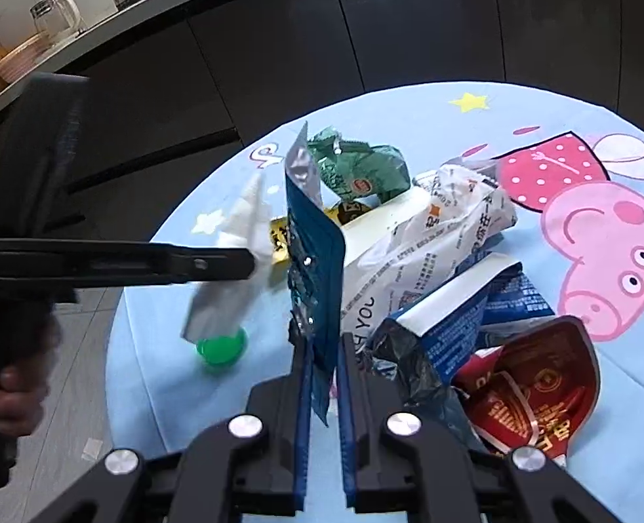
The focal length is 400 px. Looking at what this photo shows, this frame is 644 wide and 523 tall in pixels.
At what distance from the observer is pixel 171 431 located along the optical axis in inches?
9.67

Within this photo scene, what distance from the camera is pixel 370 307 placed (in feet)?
0.668

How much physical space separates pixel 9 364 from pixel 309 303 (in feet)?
0.493

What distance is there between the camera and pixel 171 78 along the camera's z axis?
2.878ft

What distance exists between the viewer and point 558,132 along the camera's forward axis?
34.6cm

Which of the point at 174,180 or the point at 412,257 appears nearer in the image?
the point at 412,257

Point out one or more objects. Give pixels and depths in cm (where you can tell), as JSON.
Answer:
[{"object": "red pouch", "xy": [527, 385], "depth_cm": 18.1}, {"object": "blue foil wrapper", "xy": [313, 261]}]

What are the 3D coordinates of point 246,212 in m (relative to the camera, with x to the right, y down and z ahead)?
(-0.047, -0.031, 0.249)

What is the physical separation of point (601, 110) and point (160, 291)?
1.656 feet

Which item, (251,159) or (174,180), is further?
(174,180)

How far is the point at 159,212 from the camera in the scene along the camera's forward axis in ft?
3.975

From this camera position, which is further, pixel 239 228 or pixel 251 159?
pixel 251 159

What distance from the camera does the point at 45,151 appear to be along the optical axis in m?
0.142

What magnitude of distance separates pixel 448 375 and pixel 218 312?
13.9 centimetres

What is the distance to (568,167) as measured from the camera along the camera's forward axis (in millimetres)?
309

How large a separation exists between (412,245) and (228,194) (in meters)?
0.280

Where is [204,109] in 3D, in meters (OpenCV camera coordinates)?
(-0.297, -0.381, 0.939)

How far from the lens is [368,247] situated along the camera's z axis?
248mm
